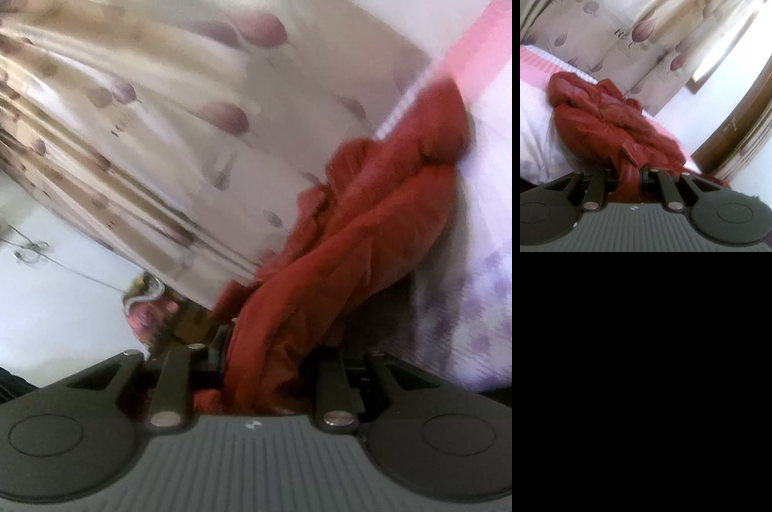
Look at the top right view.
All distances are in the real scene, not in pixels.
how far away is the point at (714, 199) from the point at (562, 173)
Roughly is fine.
The Euclidean distance from the point at (562, 173) to the point at (714, 199) measures 22 centimetres.

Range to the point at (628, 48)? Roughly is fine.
From the viewpoint of this photo, the point at (628, 48) is 65 centimetres away.

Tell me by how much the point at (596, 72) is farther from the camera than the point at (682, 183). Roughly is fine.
The distance from the camera to the point at (596, 72) exceeds that to the point at (682, 183) by 60 centimetres.

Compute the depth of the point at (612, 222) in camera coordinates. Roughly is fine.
The camera sees the point at (612, 222) at a depth of 5 centimetres.

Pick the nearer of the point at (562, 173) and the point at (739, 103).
Checking the point at (562, 173) against the point at (739, 103), the one with less depth is the point at (562, 173).

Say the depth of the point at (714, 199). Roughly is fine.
The distance from the camera to the point at (714, 199) is 6 centimetres.

